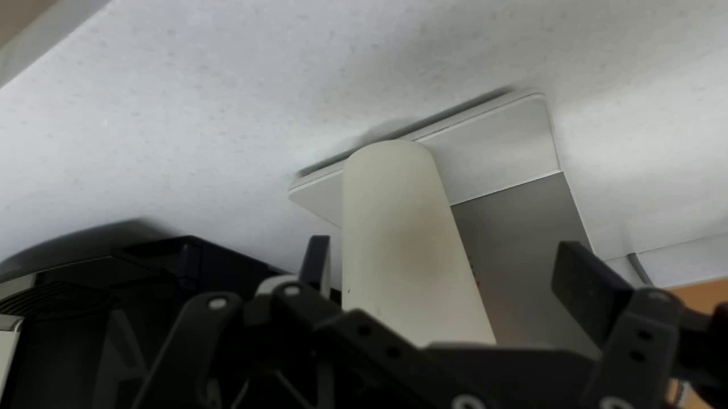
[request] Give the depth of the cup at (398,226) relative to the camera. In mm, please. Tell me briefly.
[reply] From the lens, the cup at (398,226) is about 218 millimetres away.
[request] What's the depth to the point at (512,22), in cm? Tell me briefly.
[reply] Looking through the camera, the point at (512,22) is about 21.0 centimetres away.
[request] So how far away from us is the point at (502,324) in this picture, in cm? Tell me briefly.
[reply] The point at (502,324) sits 28.7 centimetres from the camera.
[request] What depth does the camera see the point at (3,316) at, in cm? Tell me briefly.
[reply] The depth of the point at (3,316) is 41.5 centimetres.
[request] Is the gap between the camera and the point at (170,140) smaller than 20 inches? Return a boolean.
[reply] True
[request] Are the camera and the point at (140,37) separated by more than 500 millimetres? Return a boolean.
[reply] False
